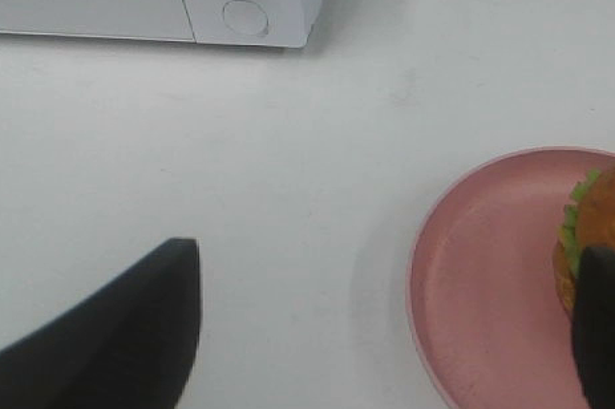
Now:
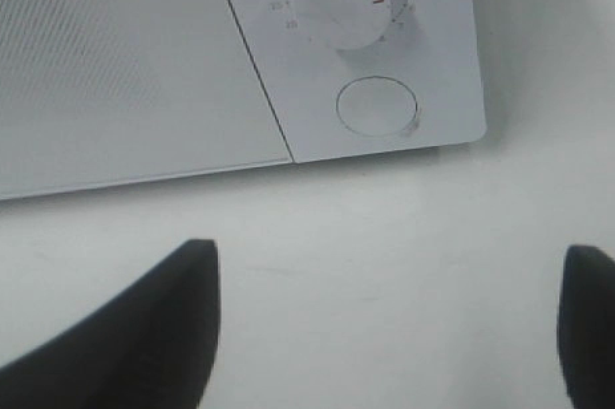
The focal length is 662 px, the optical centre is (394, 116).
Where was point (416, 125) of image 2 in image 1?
[266, 32]
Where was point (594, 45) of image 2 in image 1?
[395, 7]
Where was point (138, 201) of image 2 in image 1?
[101, 50]
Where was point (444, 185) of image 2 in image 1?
[279, 69]
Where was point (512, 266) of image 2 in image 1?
[299, 112]
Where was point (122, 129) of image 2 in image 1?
[98, 5]
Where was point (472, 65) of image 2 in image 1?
[296, 3]
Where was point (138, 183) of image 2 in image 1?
[102, 41]
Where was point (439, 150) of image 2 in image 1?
[283, 51]
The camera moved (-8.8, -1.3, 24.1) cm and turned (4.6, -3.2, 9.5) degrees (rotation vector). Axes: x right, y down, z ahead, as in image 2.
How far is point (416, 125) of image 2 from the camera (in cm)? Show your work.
Same point in image 1: (266, 32)
Lens distortion: small
With the camera's turn undone = (266, 32) rotated by (-4.6, 3.2, -9.5) degrees = (297, 105)
Parallax in x = 297 - 416 = -119 px
Pixels from centre = 297 - 394 = -97 px
Depth = (focal length × move right - pixels from centre × move ahead) / parallax = (662 × (-8.8) - (-97) × 24.1) / (-119) = (-5825.6 - (-2337.7)) / (-119) = -3487.9 / (-119) = 29.3 cm
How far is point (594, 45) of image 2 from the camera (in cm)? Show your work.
Same point in image 1: (395, 7)
Lens distortion: small
With the camera's turn undone = (395, 7) rotated by (-4.6, 3.2, -9.5) degrees = (418, 59)
Parallax in x = 418 - 594 = -176 px
Pixels from centre = 418 - 394 = 24 px
Depth = (focal length × move right - pixels from centre × move ahead) / parallax = (662 × (-8.8) - 24 × 24.1) / (-176) = (-5825.6 - 578.4) / (-176) = -6404 / (-176) = 36.4 cm
